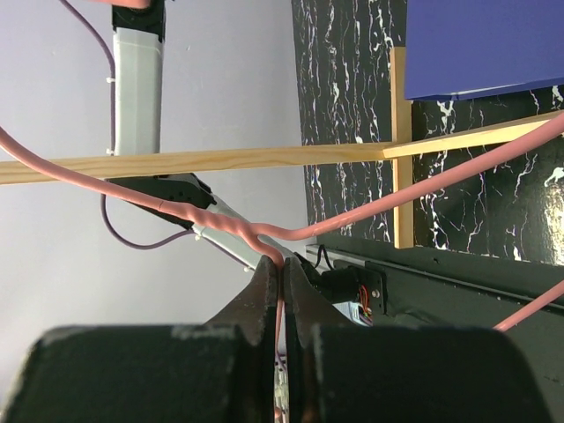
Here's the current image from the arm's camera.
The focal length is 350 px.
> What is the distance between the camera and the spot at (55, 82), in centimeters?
80.2cm
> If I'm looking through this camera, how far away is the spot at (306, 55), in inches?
33.0in
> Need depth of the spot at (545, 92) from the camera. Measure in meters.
0.293m
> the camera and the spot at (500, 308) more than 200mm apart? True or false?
True
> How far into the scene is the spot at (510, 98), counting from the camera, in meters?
0.322m
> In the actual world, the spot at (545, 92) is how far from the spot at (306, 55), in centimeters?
63.8cm
